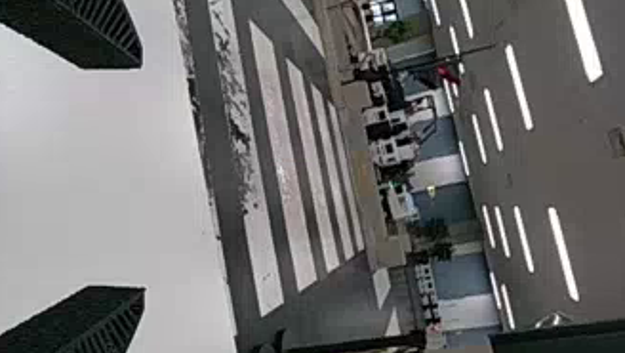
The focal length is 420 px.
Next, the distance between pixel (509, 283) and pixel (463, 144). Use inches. Looks like 181.1 in.
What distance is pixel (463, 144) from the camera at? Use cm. It's about 1323.3 cm away.
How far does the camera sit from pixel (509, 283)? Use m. 10.497 m, roughly.
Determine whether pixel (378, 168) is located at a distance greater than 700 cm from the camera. yes
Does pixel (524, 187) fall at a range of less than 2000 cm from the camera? yes
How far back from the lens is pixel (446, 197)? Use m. About 14.000 m from the camera.
